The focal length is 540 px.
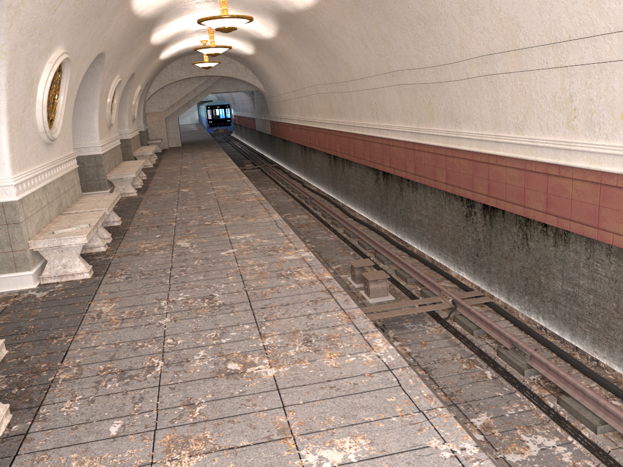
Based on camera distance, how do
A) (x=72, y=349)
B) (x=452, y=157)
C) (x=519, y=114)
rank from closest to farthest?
1. (x=72, y=349)
2. (x=519, y=114)
3. (x=452, y=157)

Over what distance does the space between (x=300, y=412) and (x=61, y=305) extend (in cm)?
319

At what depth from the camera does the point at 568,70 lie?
5.20m

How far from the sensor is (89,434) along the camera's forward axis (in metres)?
3.13

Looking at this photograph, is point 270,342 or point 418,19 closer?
point 270,342

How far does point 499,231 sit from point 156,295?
14.5 ft

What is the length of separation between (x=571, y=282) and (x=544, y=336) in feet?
2.53

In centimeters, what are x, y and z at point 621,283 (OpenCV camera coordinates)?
(294, 48, 513)

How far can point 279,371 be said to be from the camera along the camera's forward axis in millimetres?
3718

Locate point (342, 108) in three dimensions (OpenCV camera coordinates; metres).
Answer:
(0.75, -3.05, 13.17)

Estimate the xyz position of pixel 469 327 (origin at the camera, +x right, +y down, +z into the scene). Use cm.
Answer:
(188, 111, 639)

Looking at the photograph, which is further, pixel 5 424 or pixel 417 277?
pixel 417 277

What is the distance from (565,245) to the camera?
19.2ft

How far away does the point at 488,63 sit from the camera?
646 centimetres

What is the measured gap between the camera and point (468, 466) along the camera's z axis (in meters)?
2.65

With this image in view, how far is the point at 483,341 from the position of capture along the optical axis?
6.19m

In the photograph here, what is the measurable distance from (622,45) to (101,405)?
4.85m

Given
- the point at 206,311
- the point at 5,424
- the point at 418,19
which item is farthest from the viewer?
the point at 418,19

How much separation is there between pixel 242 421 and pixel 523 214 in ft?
14.9

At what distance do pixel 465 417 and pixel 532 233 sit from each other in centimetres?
253

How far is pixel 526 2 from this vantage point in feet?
17.3

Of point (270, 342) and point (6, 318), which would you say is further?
point (6, 318)

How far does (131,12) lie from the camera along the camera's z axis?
9333 millimetres
